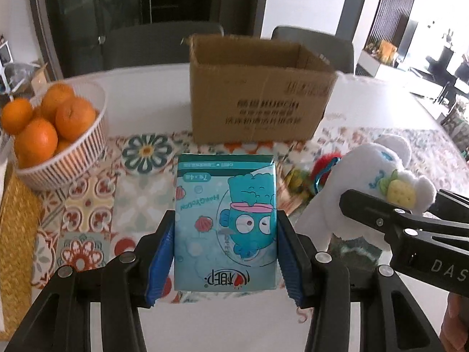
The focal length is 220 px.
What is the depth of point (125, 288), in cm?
5.9
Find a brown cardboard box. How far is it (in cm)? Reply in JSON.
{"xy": [254, 89], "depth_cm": 30.8}
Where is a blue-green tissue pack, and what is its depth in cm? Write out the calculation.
Pixel: (226, 245)
Edges: (175, 222), (276, 223)
Size in the image = √((276 - 175)² + (223 - 222)²) = 101 px
Actual size ≈ 4.9 cm
Distance from the camera = focal length · actual size / size in the image = 220 · 4.9 / 101 = 10.7 cm
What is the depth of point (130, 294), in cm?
6.1
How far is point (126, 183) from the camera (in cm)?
32.8
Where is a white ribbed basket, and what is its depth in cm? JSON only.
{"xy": [68, 165], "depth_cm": 28.6}
